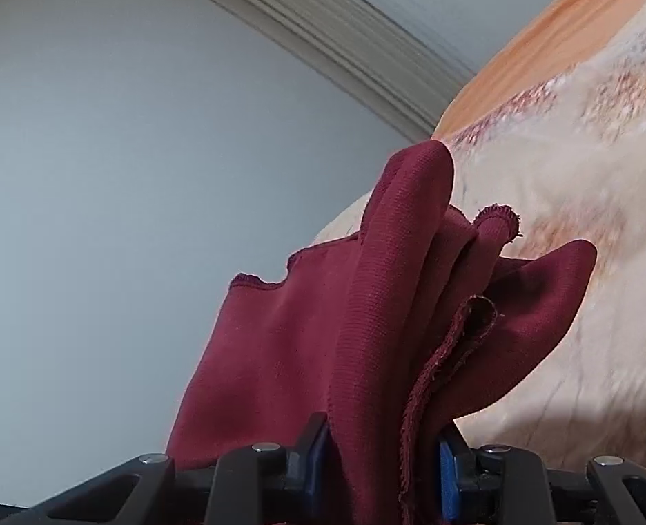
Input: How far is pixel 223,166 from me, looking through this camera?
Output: It's about 2154 mm away.
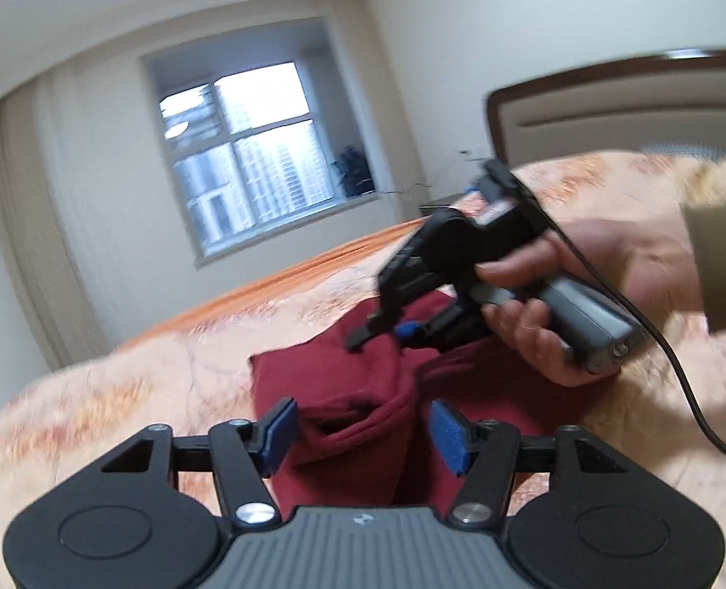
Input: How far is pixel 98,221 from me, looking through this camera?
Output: It's about 2046 mm away.
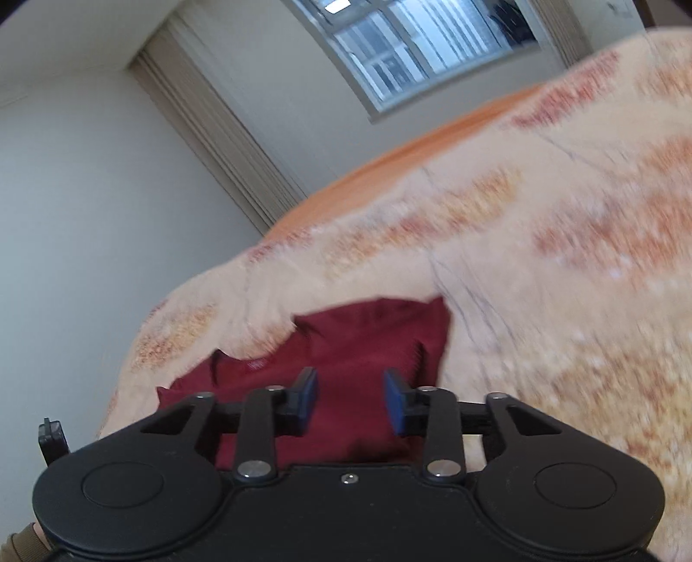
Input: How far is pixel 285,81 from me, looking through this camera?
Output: It's about 2076 mm away.
